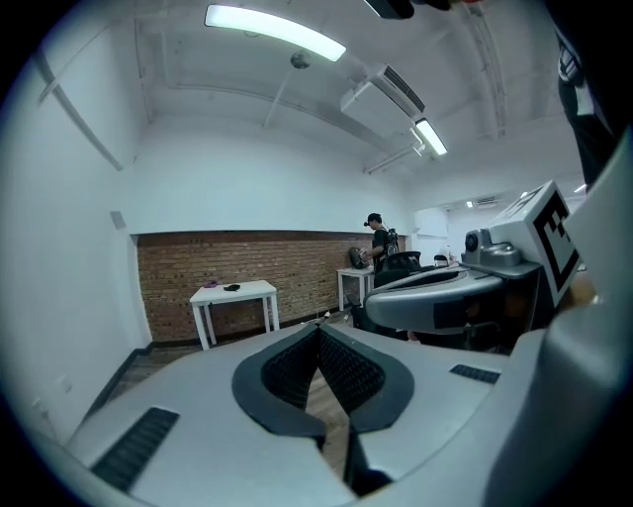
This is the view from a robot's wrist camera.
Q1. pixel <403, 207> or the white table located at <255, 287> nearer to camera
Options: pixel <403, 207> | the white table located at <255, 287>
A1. the white table located at <255, 287>

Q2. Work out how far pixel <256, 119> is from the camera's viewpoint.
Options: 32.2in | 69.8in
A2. 69.8in

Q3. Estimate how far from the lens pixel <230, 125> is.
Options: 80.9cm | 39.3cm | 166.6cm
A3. 166.6cm

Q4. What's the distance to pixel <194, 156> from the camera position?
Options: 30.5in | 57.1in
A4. 57.1in

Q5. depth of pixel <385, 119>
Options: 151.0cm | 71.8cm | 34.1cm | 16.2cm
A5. 151.0cm

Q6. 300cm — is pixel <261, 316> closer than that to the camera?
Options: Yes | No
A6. Yes

